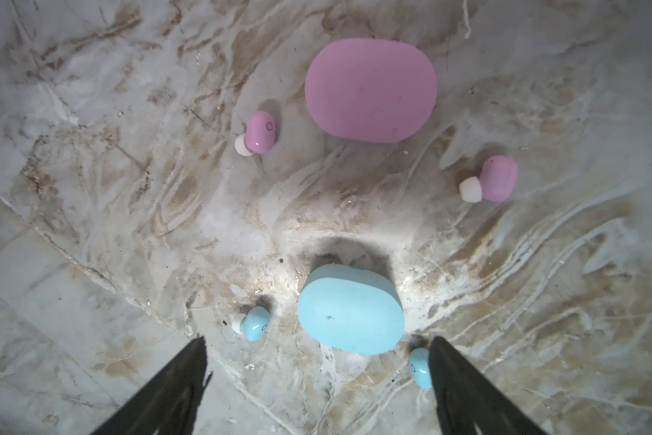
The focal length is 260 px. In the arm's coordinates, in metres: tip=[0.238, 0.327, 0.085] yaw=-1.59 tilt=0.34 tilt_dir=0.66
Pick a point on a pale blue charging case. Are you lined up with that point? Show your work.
Pale blue charging case: pixel (350, 307)
Where the gripper would land: (332, 288)
Offset right in the picture ≈ 0.010 m
Offset up in the picture ≈ -0.010 m
Picture right, in the arm's axes = (cos(yaw), sin(yaw)) = (cos(-1.59), sin(-1.59)) = (-0.019, -1.000)
Picture up, in the arm's axes = (-sin(yaw), cos(yaw)) = (1.000, -0.019)
Move = offset right × picture right + offset up × picture up = 0.010 × (-0.019, -1.000) + (-0.010) × (1.000, -0.019) = (-0.010, -0.010) m
New position = tip + move = (0.238, 0.327) + (-0.010, -0.010) = (0.228, 0.317) m
Length of the move = √((-0.010)² + (-0.010)²) = 0.014 m
Lined up (within 0.02 m)? 0.014 < 0.02, so yes
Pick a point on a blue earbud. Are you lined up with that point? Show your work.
Blue earbud: pixel (418, 356)
Where the gripper would land: (332, 288)
Offset right in the picture ≈ 0.051 m
Offset up in the picture ≈ -0.046 m
Picture right, in the arm's axes = (cos(yaw), sin(yaw)) = (cos(-1.59), sin(-1.59)) = (-0.019, -1.000)
Picture up, in the arm's axes = (-sin(yaw), cos(yaw)) = (1.000, -0.019)
Move = offset right × picture right + offset up × picture up = 0.051 × (-0.019, -1.000) + (-0.046) × (1.000, -0.019) = (-0.047, -0.050) m
New position = tip + move = (0.238, 0.327) + (-0.047, -0.050) = (0.191, 0.277) m
Length of the move = √((-0.047)² + (-0.050)²) = 0.069 m
Lined up (within 0.02 m)? 0.069 ≥ 0.02, so no
